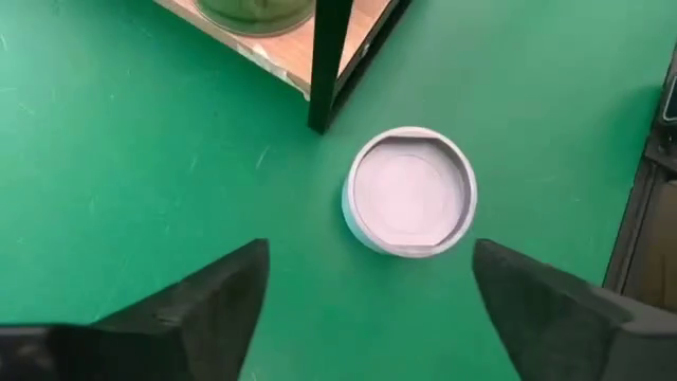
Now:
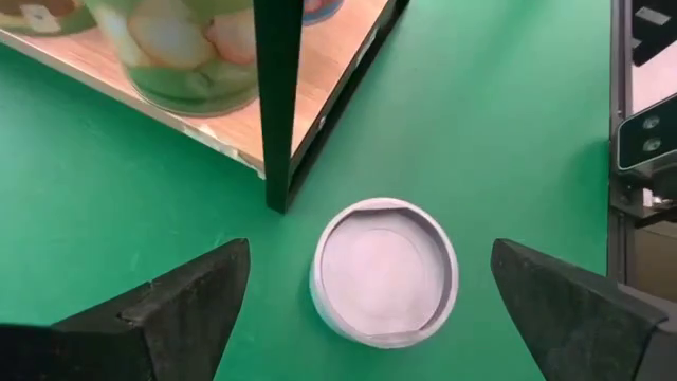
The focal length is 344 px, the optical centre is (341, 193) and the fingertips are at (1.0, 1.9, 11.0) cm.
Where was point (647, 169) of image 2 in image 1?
out of view
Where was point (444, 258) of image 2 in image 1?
[466, 187]
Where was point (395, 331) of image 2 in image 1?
[414, 244]
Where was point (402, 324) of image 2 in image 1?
[421, 238]
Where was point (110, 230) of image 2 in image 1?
[169, 139]
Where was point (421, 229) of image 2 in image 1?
[448, 158]
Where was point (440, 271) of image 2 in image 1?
[460, 197]
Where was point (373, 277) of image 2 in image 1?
[399, 197]
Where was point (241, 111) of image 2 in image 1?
[292, 34]
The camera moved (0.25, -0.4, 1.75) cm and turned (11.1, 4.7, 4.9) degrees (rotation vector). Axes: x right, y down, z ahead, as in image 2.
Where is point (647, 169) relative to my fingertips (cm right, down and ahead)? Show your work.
Match in image 1: out of view, so can't triangulate
Depth by eye ~ 20.4 cm
Right of the camera ~ 18.5 cm
Down from the camera ~ -1.4 cm
Offset = (right, down, depth) - fingertips = (18.5, -1.4, 20.4) - (1.0, 1.9, 11.0) = (17.5, -3.3, 9.4) cm
Would closing now pinch that exact spot? no
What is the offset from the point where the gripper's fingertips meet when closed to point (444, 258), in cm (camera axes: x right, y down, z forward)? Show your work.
Match in image 1: (466, 187)
Lens distortion: small
Without the rotation = (466, 187) rotated by (-11.1, -4.7, -4.9) degrees = (438, 244)
Parallax in y = 244 - 258 = -14 px
Pixels from centre = 244 - 193 = 51 px
Depth = (focal length * move down - pixels from centre * move ahead) / parallax = (344 * (-0.4) - 51 * 1.75) / (-14) = (-137.6 - 89.25) / (-14) = -226.85 / (-14) = 16.2 cm
Right of the camera = (x - centre x) * depth / focal length = (444 - 341) * 16.2 / 344 = 4.9 cm
Down from the camera = (y - centre y) * depth / focal length = (258 - 193) * 16.2 / 344 = 3.1 cm
Offset = (right, down, depth) - fingertips = (4.9, 3.1, 16.2) - (1.0, 1.9, 11.0) = (3.9, 1.2, 5.2) cm
Would closing now pinch that exact spot? no
